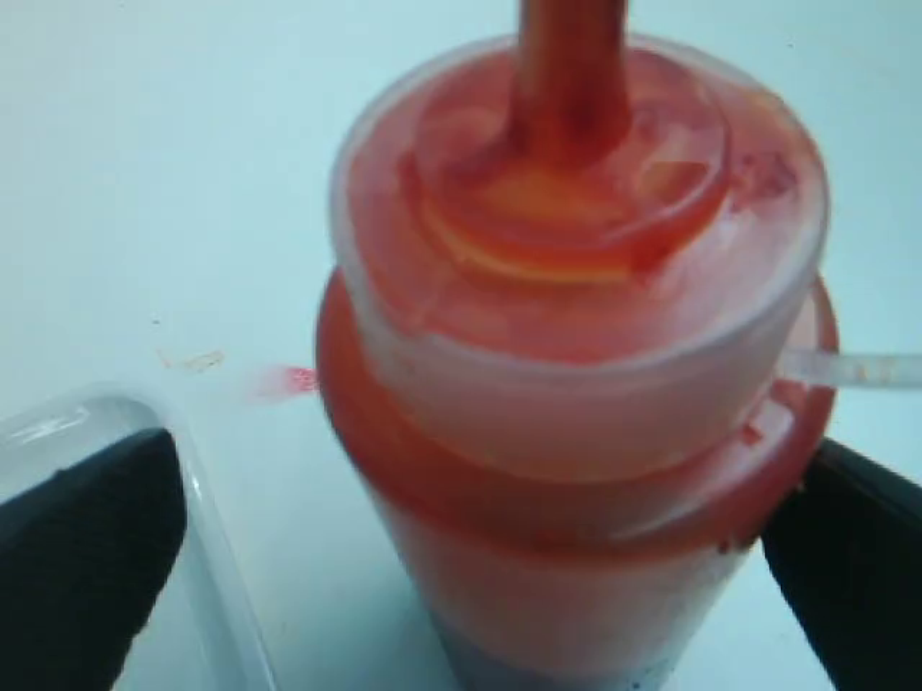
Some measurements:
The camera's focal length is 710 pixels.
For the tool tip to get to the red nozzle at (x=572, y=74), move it 0.9 centimeters to the right, 7.2 centimeters up and 2.8 centimeters back.
